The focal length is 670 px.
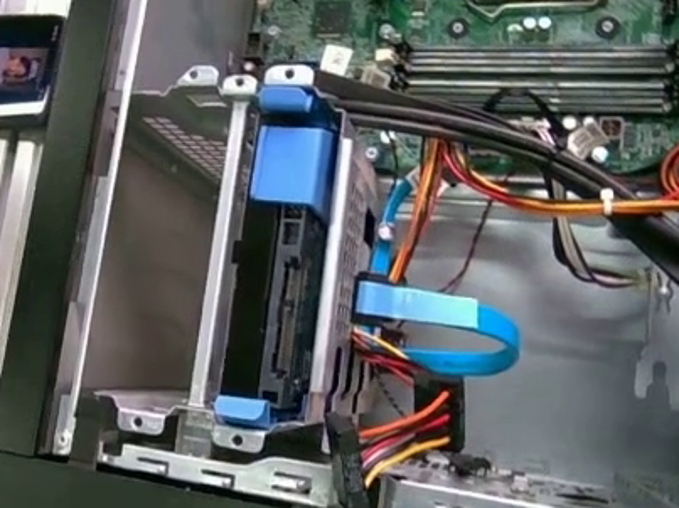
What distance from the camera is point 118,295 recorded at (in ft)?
0.908

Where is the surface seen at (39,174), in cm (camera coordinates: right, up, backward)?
(-10.5, 2.8, -22.7)

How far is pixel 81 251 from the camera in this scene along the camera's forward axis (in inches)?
8.77

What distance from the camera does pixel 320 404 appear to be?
0.772 ft

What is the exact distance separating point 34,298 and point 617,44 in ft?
0.999

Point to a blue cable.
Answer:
[497,328]

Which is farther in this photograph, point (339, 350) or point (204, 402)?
point (339, 350)

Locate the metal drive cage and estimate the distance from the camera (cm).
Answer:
(224, 202), 23.1 cm

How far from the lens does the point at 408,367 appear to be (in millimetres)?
244

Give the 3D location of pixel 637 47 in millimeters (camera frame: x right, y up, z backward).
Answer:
(149, 104, -350)

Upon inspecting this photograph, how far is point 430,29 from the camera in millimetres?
380

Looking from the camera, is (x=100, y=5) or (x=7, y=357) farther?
(x=100, y=5)

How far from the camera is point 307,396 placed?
0.226 m

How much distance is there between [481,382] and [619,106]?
0.511 feet

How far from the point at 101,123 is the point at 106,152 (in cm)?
1.0

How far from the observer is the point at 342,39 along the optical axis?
15.32 inches

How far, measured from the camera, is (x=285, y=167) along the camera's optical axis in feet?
0.742

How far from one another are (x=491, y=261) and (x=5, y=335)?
0.309 metres

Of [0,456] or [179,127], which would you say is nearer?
[0,456]

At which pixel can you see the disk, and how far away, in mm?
(283, 285), 224 mm
